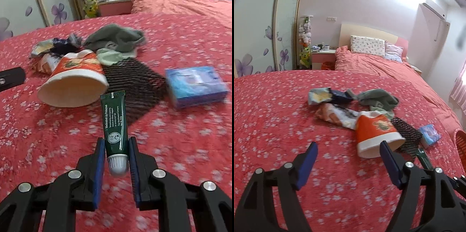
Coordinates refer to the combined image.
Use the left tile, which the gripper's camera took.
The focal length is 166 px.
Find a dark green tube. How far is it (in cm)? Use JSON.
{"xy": [114, 121], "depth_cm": 11.4}
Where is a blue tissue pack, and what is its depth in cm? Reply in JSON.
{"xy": [197, 85], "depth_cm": 17.1}
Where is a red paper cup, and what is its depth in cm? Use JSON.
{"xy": [74, 85], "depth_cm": 17.3}
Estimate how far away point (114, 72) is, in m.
0.219
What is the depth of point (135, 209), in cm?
11.4
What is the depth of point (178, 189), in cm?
6.3
